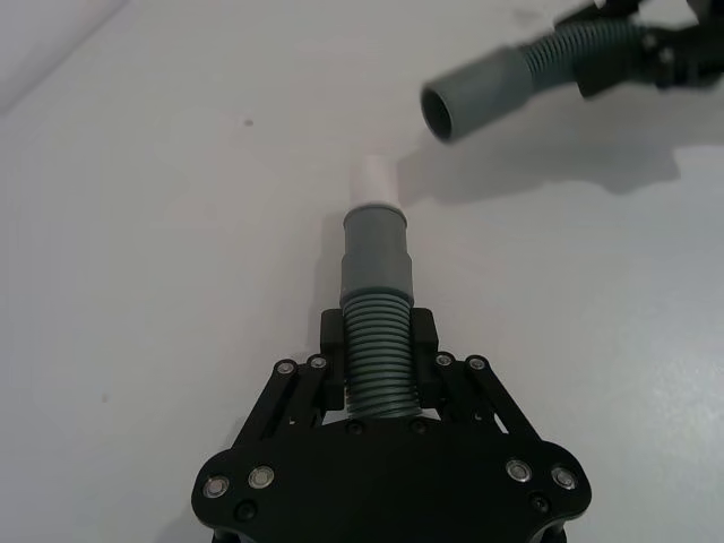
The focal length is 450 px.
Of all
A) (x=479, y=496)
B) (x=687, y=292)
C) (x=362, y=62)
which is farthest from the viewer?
(x=362, y=62)

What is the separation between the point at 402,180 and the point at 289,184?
4.8cm

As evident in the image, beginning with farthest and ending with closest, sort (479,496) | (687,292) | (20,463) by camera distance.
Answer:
1. (687,292)
2. (20,463)
3. (479,496)

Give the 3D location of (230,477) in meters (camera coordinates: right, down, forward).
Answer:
(-0.027, 0.042, 0.091)

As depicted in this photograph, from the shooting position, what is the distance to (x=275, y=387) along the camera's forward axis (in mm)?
128

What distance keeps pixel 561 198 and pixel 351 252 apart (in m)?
0.10

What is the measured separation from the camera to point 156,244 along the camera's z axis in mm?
161

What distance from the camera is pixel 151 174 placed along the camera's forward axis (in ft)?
0.59

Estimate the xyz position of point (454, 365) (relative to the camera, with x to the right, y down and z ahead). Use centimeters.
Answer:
(2.8, 2.8, 13.6)

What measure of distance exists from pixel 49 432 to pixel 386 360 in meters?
0.10

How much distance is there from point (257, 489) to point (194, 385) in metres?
0.06

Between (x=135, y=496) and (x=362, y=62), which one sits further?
(x=362, y=62)

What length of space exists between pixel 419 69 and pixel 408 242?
0.12 metres

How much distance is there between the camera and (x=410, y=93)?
22.7 cm

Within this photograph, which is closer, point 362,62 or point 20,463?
point 20,463

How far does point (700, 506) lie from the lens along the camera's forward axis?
12.8 centimetres

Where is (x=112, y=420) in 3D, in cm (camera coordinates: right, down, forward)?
(-7.3, 4.3, 12.9)

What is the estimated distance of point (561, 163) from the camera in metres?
0.21

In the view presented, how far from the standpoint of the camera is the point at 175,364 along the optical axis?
0.14 m

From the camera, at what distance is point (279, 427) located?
11.3cm

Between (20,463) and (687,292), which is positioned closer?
(20,463)

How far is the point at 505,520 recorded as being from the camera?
0.08 metres

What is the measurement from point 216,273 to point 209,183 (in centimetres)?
4.4
